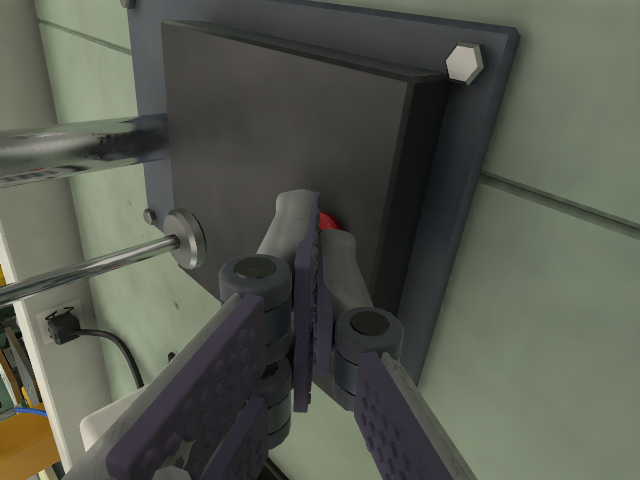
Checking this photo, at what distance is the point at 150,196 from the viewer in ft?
1.089

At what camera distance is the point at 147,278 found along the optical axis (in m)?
0.406

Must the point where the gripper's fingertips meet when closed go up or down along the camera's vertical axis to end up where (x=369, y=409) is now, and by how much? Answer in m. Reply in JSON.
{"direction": "down", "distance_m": 0.021}

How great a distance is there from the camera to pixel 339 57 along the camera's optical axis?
0.146 meters

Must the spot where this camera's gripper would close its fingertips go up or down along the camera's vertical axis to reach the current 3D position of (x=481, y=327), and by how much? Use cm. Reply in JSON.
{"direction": "down", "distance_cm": 2.2}

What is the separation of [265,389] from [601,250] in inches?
4.10

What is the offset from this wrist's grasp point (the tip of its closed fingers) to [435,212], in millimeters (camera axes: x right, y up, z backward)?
(43, 21, -25)

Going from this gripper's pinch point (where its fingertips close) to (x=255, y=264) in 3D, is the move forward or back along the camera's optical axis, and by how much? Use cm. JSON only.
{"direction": "back", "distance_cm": 4.2}

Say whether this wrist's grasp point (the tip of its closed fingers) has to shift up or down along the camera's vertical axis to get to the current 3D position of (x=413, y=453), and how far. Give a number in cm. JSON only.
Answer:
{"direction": "down", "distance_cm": 2.2}

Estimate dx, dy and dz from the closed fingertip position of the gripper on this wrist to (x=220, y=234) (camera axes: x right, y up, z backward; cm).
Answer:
(-5.0, 1.4, -9.2)

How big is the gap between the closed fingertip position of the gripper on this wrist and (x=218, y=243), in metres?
0.109

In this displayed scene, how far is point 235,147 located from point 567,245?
13.4 centimetres

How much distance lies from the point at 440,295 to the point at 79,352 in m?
0.585

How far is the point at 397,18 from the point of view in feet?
0.479

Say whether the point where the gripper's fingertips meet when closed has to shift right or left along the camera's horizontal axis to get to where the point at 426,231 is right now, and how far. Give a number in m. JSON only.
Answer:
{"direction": "right", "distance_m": 0.041}

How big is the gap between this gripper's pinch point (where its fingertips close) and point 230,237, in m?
0.096

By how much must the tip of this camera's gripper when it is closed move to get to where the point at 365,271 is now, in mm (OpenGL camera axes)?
(18, 0, -25)

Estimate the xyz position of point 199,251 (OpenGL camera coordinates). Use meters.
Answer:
(-0.045, -0.004, -0.163)

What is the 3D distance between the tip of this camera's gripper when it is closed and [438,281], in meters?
0.057

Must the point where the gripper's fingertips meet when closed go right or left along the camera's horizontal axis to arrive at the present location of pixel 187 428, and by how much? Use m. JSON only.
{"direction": "left", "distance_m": 0.017}
